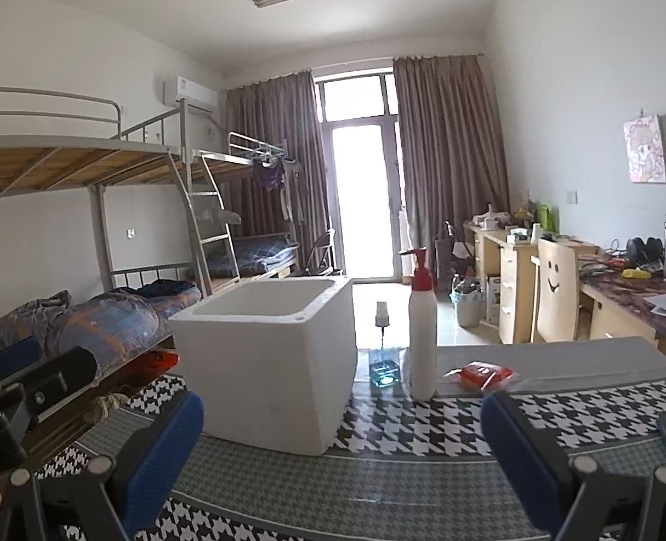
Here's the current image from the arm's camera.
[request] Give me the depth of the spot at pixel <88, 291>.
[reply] 2.11 m.
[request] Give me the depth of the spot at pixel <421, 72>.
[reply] 3.36 m.
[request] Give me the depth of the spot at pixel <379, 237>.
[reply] 4.05 m.
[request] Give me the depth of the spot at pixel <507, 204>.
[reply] 3.40 m.
